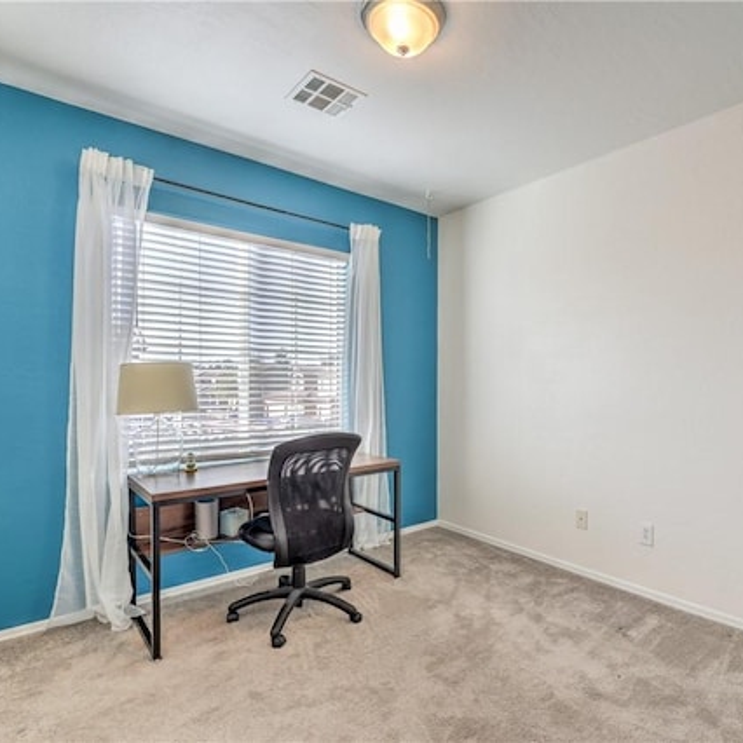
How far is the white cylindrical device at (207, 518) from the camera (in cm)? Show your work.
Edges: (206, 500), (206, 541)
Physical size ≈ 21.9 cm
Size in the image = 541 - 500 = 41 px
Focal length ≈ 500 px
Depth = focal length · physical size / size in the image = 500 · 21.9 / 41 = 267.1 cm
